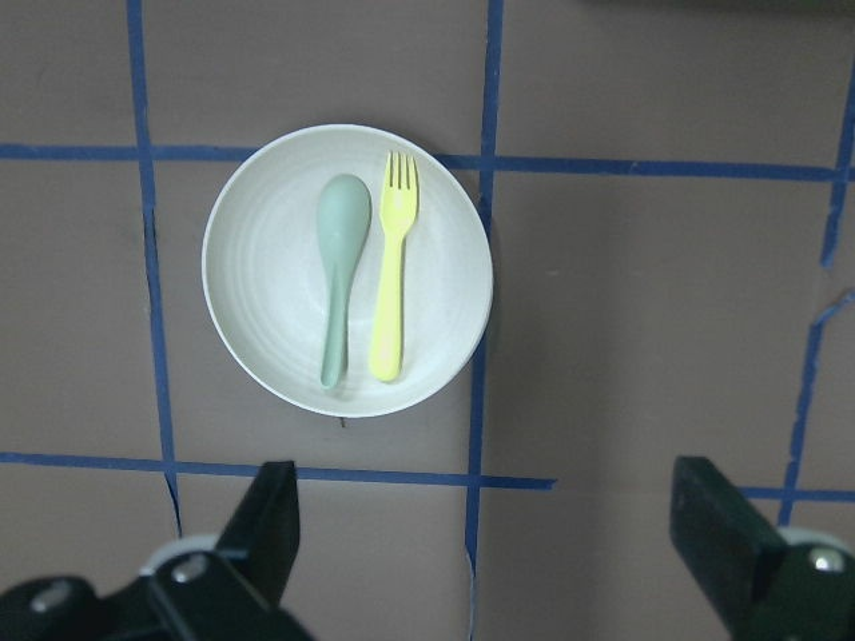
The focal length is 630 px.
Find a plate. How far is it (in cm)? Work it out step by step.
Location: (262, 273)
Opposite edges: (347, 124), (347, 415)
Size in the image = 415 - 124 = 291 px
Actual size ≈ 19.9 cm
Depth = focal length · actual size / size in the image = 630 · 19.9 / 291 = 43.1 cm
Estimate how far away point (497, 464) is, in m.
0.476
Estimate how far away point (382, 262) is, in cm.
43.5
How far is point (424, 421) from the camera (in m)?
0.471
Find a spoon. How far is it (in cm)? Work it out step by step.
Location: (345, 199)
Opposite edges: (344, 174), (344, 370)
Size in the image = 370 - 174 = 196 px
Actual size ≈ 13.9 cm
Depth = focal length · actual size / size in the image = 630 · 13.9 / 196 = 44.7 cm
